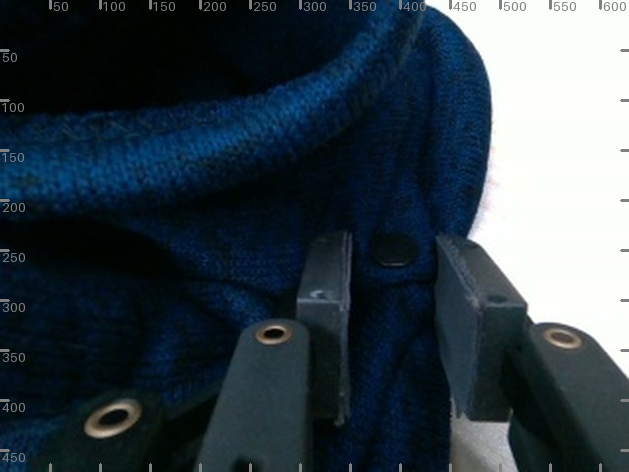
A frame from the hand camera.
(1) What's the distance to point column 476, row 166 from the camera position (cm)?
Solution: 12.0
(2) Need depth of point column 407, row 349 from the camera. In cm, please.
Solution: 9.5
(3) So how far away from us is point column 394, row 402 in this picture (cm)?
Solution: 8.9
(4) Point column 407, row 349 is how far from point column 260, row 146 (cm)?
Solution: 5.5
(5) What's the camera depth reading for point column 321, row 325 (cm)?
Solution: 7.5
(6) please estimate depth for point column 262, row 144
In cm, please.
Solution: 7.6
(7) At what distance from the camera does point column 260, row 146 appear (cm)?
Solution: 7.6
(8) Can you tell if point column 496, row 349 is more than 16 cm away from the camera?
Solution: No
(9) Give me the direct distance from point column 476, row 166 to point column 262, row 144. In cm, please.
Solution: 7.1
